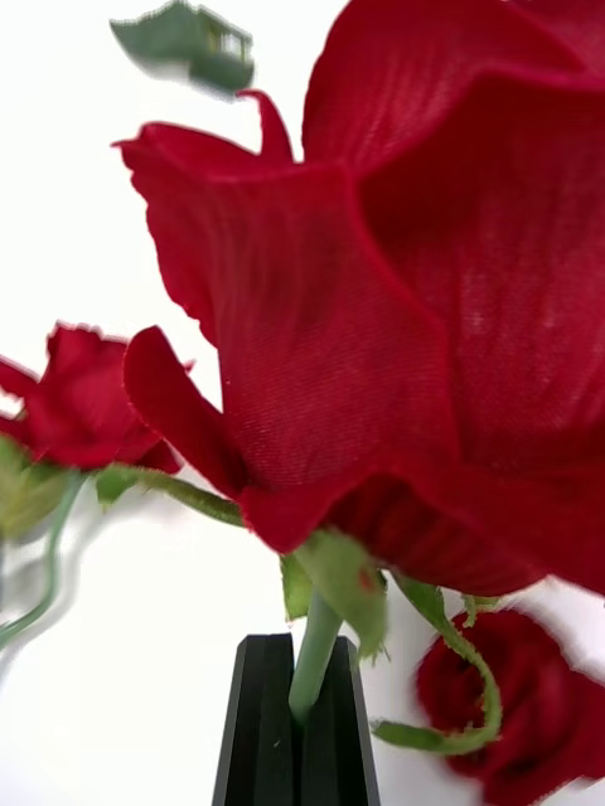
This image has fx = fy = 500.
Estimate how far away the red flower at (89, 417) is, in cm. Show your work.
True span ≈ 6.0 cm
Endpoints: (87, 469), (93, 330)
Span in the image = √((93 - 87)² + (469 - 330)²) = 139 px
Distance = focal length · true span / span in the image = 500 · 6.0 / 139 = 21.6 cm
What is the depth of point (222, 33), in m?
0.322
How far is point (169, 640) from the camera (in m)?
0.242
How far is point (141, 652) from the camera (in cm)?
23.8
